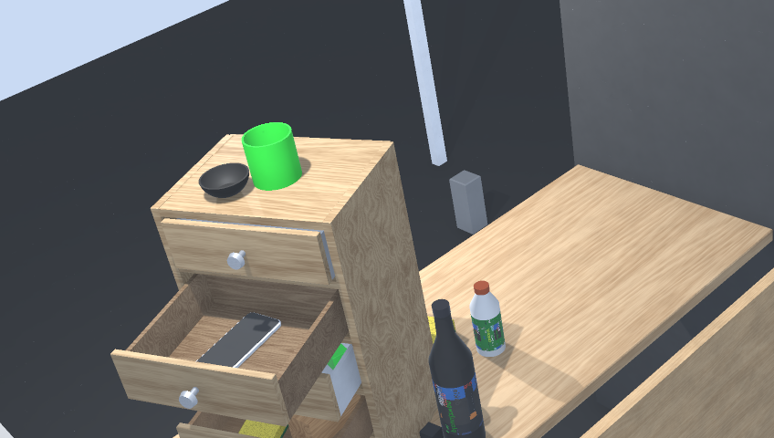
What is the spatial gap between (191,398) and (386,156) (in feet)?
1.60

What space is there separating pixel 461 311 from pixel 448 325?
18.31 inches

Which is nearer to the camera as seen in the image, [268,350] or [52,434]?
[268,350]

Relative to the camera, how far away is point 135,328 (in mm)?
3784

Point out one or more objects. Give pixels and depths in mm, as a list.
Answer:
- bottle (454, 379): 1756 mm
- phone (241, 340): 1650 mm

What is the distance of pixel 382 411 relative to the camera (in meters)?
1.73

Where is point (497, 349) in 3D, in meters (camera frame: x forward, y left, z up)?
(2.042, -0.218, -0.256)

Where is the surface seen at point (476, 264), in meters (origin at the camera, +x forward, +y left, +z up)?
(2.325, -0.202, -0.101)

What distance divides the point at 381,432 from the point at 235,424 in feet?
0.91

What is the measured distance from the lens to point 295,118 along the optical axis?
5.05 meters

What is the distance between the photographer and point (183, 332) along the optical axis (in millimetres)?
1694

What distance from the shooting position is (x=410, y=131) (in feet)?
15.47

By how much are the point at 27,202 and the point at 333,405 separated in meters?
3.58

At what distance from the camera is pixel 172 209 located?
64.05 inches

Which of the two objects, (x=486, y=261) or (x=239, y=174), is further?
(x=486, y=261)

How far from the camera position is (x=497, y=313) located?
6.585 feet

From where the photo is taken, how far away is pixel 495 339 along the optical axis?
2028 mm

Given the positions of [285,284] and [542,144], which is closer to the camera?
[285,284]
